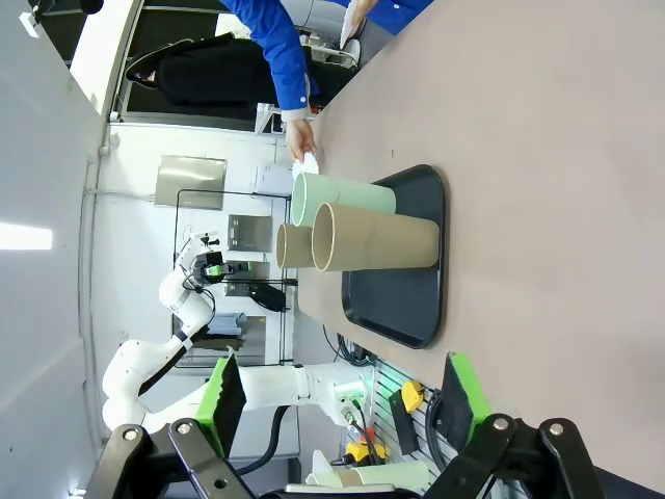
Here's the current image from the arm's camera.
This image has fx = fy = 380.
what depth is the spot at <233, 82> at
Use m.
2.131 m.

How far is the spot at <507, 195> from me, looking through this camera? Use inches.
14.9 in.

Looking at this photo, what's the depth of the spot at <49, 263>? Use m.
2.645 m.

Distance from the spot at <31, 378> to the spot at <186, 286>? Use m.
2.495 m.

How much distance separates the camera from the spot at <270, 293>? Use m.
4.105 m.

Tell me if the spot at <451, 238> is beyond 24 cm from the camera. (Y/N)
Y.

